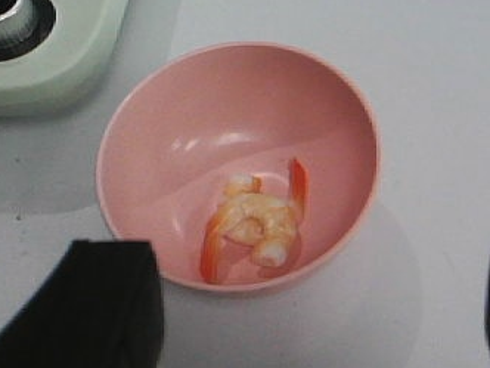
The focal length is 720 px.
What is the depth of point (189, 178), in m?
0.385
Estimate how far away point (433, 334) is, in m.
0.352
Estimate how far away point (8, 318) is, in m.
0.364
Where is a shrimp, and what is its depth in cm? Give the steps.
Position in the image: (256, 219)
Endpoints: (218, 209), (296, 235)
Size in the image = √((296 - 218)² + (235 - 209)²) = 82 px
Real size ≈ 4.3 cm
Distance = focal length · real size / size in the image = 720 · 4.3 / 82 = 37.8 cm
